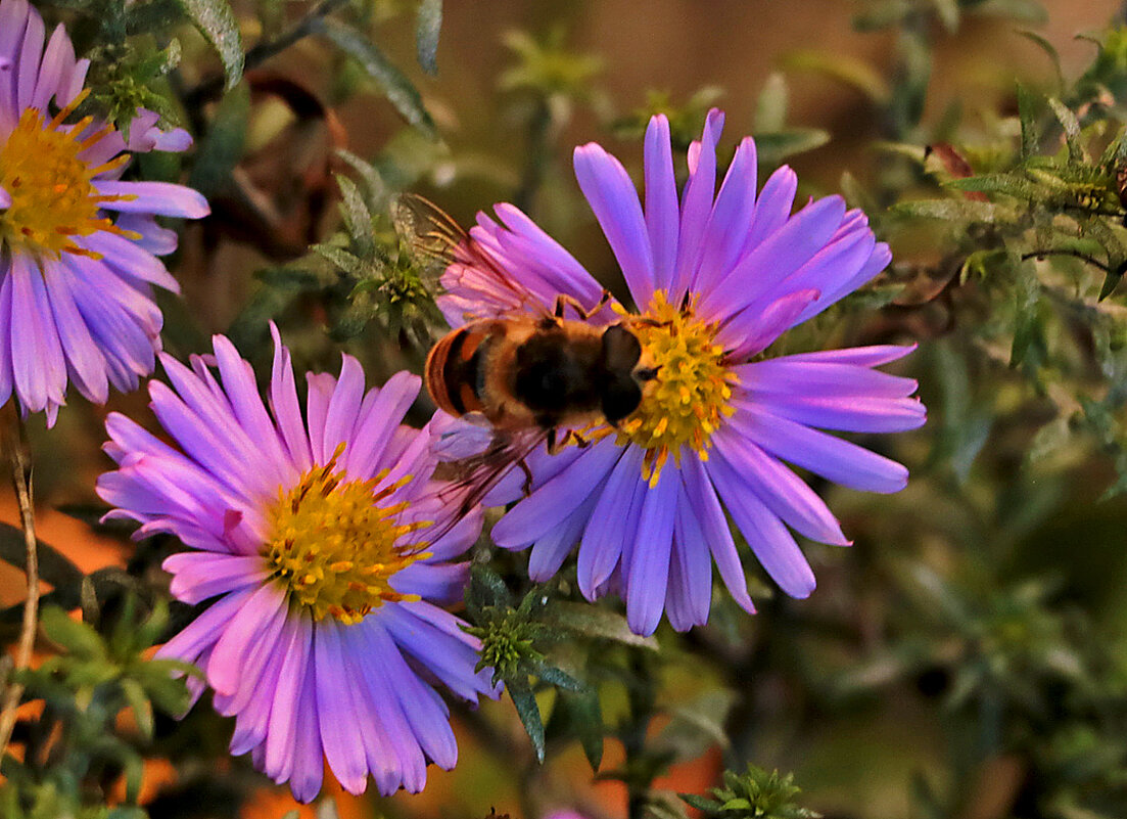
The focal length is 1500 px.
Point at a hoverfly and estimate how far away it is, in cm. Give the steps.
Position in the image: (518, 359)
Edge pixels: (404, 194), (579, 445)
Apparent size = sqrt((579 - 404)^2 + (445 - 194)^2) = 306 px
Real size ≈ 1.8 cm
Distance = focal length * real size / apparent size = 1500 * 1.8 / 306 = 8.8 cm
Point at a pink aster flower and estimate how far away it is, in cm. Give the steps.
Position in the image: (701, 381)
Edge pixels: (701, 621), (710, 116)
Apparent size = sqrt((710 - 701)^2 + (621 - 116)^2) = 505 px
Real size ≈ 3.0 cm
Distance = focal length * real size / apparent size = 1500 * 3.0 / 505 = 8.9 cm
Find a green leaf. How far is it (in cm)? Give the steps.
Position in the image: (379, 72)
Edge pixels: (324, 18), (434, 134)
Apparent size = sqrt((434 - 324)^2 + (134 - 18)^2) = 160 px
Real size ≈ 1.0 cm
Distance = focal length * real size / apparent size = 1500 * 1.0 / 160 = 9.4 cm
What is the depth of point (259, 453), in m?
0.088
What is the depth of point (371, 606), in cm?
9.0
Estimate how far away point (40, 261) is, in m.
0.090
